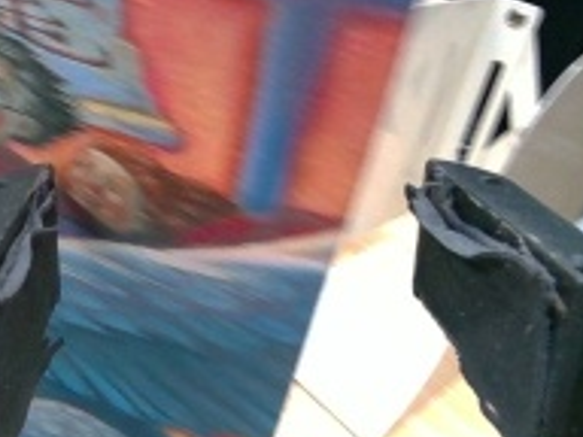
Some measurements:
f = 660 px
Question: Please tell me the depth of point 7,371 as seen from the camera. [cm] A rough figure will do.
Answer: 7

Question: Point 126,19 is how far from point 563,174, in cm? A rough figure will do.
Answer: 22

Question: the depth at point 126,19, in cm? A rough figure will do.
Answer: 9

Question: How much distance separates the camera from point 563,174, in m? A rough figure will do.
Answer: 0.27

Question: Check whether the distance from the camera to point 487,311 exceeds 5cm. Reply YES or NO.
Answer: YES

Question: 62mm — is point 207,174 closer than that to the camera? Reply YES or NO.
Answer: NO

